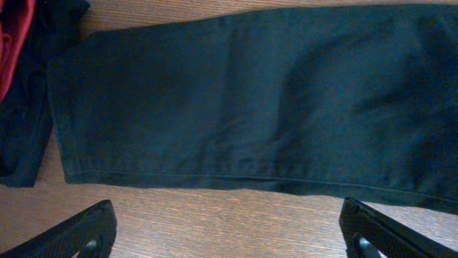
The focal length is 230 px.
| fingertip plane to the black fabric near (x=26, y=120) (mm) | 114 |
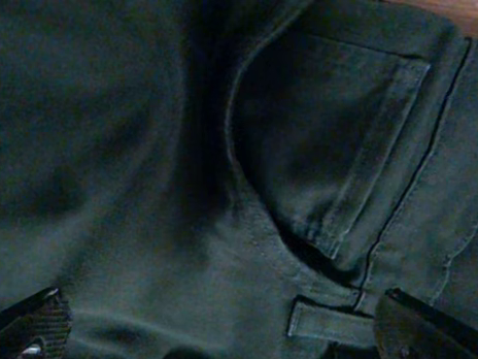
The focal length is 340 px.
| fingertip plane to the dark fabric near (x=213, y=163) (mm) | 56 |
